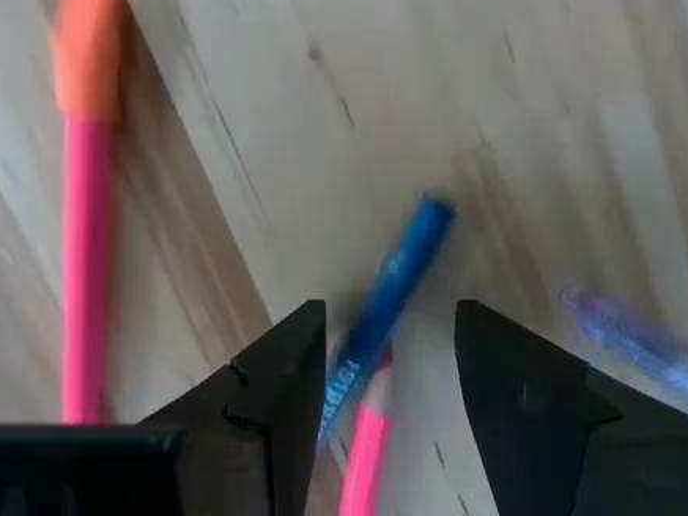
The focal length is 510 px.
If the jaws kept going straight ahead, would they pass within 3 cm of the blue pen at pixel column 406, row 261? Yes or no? yes
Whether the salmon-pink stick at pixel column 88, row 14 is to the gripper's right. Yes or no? no
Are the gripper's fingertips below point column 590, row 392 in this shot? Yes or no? no
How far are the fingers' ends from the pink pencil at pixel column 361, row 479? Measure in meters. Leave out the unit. 0.04
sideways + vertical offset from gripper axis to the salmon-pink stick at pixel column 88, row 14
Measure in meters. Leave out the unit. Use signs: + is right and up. [-0.06, 0.06]
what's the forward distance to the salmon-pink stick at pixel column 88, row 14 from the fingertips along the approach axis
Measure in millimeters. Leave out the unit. 8
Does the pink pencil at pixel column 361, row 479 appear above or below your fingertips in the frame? below
